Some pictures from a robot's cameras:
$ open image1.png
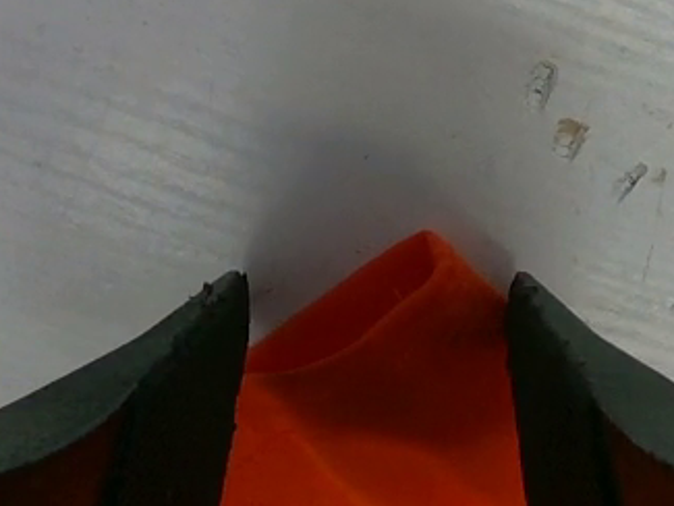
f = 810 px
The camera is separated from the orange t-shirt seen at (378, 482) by 16 cm.
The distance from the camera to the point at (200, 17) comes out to 14 cm.
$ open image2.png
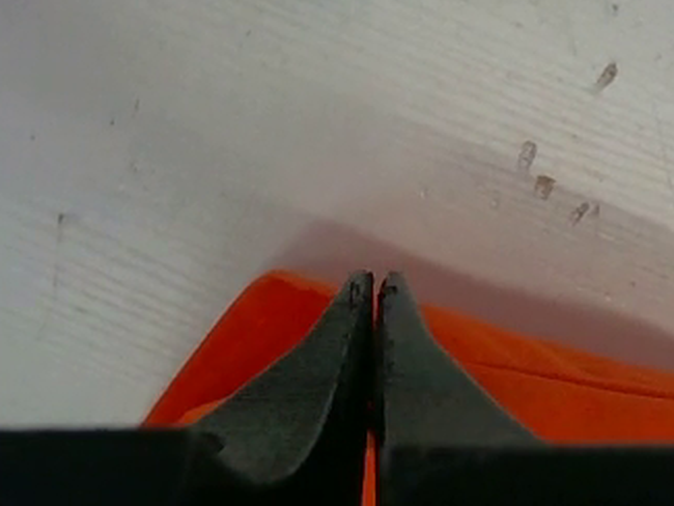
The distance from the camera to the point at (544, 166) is 24 cm.
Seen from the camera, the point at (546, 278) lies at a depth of 24 cm.
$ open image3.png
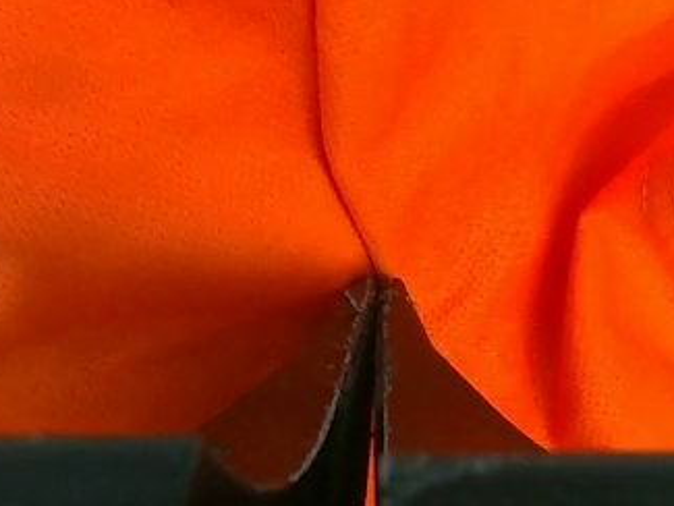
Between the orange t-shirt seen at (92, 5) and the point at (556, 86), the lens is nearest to the orange t-shirt seen at (92, 5).
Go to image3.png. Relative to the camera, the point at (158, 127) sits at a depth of 12 cm.
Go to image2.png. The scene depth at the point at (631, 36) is 23 cm.
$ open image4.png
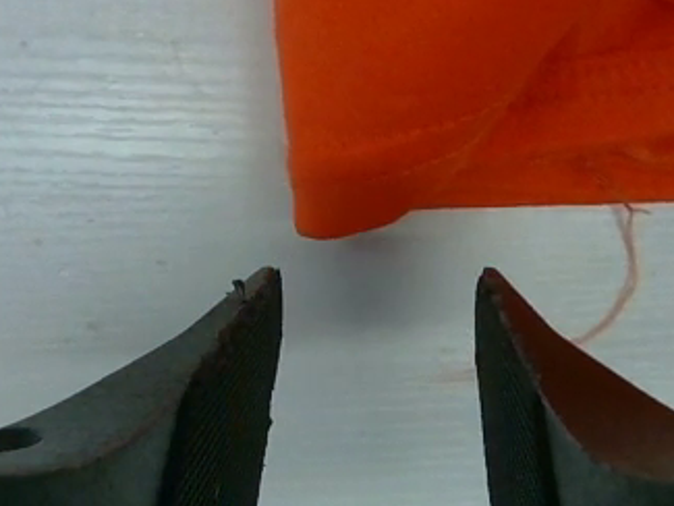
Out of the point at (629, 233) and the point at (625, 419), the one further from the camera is the point at (629, 233).
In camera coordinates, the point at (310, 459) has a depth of 20 cm.
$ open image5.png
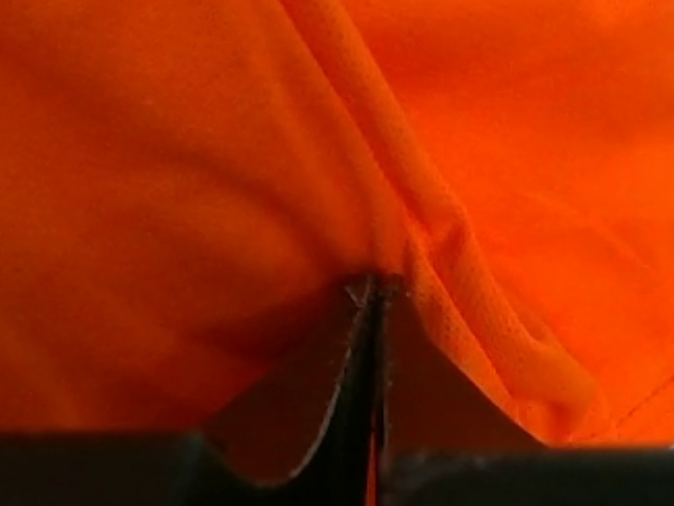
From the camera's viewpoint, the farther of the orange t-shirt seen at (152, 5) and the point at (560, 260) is the point at (560, 260).
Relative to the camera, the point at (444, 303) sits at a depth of 15 cm.
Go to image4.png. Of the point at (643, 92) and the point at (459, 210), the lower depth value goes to the point at (643, 92).
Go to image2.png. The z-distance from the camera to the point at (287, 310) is 24 cm.
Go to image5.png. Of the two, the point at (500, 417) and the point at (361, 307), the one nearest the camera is the point at (500, 417).
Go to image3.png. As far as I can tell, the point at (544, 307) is 16 cm from the camera.
